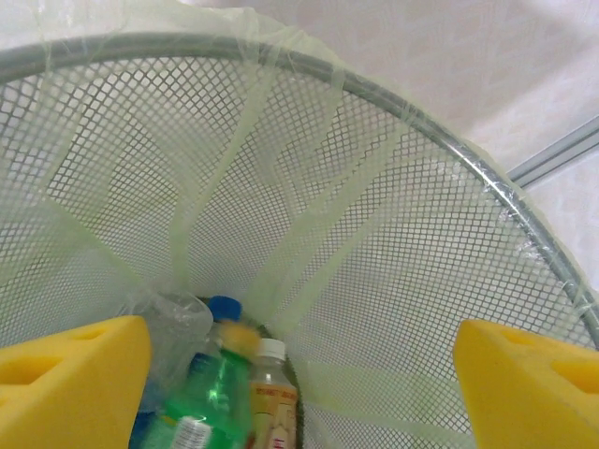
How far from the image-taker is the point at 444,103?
0.466 m

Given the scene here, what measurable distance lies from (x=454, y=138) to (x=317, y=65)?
0.068 meters

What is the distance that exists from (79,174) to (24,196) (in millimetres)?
19

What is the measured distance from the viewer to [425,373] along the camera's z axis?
21.7 centimetres

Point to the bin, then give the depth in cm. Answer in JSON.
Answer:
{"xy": [421, 126], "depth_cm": 16.0}

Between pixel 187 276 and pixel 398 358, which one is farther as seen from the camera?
pixel 187 276

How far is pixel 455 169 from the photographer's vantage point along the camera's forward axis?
0.542ft

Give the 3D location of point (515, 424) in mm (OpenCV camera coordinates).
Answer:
(41, 39, 69)

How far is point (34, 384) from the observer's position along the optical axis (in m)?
0.061

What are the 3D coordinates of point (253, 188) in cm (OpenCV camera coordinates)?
(-2.4, -1.8, 19.7)

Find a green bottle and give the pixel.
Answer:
(208,398)

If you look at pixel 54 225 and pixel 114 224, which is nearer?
pixel 54 225

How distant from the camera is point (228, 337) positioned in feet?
1.009

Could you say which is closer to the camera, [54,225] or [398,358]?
[54,225]

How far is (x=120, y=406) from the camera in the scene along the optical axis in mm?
82

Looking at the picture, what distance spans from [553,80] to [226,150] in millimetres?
480

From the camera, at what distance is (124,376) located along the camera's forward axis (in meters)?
0.084

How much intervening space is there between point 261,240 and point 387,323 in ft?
0.323

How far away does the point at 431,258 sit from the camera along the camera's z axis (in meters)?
0.195
